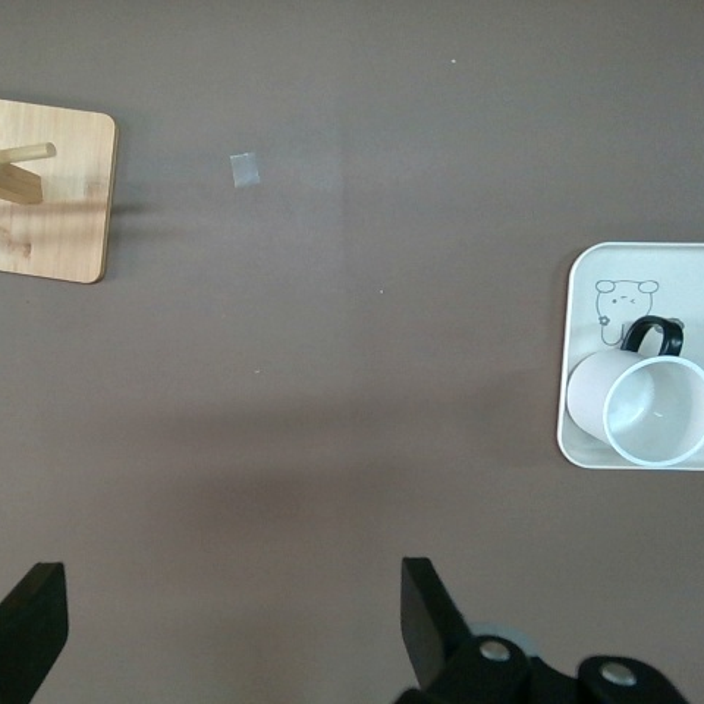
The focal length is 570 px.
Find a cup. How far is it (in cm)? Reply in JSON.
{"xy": [651, 407], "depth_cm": 55.5}
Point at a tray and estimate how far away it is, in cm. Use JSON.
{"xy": [622, 282], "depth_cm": 54.1}
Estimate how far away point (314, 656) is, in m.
0.60
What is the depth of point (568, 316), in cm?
54.6
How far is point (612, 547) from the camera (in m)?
0.58
